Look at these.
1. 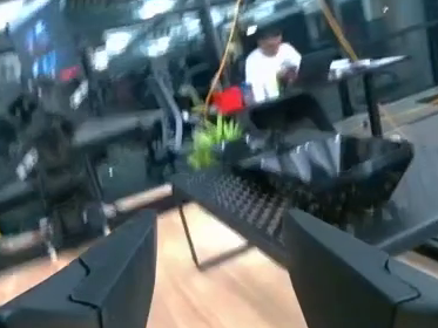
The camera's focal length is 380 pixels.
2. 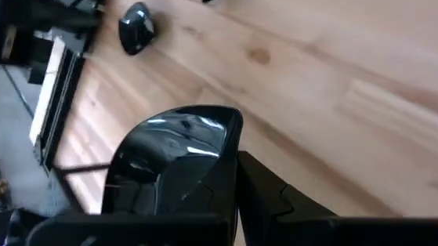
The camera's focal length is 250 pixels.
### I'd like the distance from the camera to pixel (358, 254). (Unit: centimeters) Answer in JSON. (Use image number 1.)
{"value_cm": 7.8}

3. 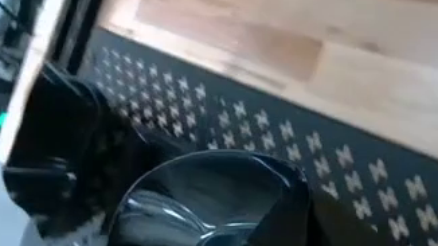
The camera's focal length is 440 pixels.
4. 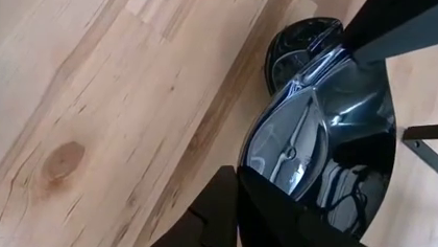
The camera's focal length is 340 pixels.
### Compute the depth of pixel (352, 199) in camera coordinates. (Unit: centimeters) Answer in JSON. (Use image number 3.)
{"value_cm": 16.6}

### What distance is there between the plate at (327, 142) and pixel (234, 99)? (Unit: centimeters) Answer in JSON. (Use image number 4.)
{"value_cm": 13.8}

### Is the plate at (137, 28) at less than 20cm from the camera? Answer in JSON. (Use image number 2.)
{"value": false}

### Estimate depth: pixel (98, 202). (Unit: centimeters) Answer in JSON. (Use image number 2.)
{"value_cm": 52.1}

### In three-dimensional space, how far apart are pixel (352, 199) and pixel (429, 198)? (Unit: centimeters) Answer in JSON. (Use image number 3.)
{"value_cm": 3.0}

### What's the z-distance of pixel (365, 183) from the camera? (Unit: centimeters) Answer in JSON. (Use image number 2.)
{"value_cm": 24.2}

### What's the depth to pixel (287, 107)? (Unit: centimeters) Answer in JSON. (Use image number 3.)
{"value_cm": 19.8}

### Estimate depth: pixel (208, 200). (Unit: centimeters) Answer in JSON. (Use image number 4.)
{"value_cm": 7.9}

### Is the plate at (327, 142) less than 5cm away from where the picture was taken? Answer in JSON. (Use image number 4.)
{"value": false}

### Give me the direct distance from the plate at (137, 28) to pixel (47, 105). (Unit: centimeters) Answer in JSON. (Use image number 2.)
{"value_cm": 38.7}

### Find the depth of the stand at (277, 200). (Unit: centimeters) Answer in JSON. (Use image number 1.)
{"value_cm": 33.9}

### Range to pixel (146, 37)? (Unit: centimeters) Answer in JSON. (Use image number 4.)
{"value_cm": 23.4}

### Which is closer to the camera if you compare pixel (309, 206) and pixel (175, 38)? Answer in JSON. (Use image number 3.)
{"value": "pixel (309, 206)"}

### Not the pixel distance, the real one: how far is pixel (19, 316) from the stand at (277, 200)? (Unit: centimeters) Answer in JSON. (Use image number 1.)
{"value_cm": 31.2}

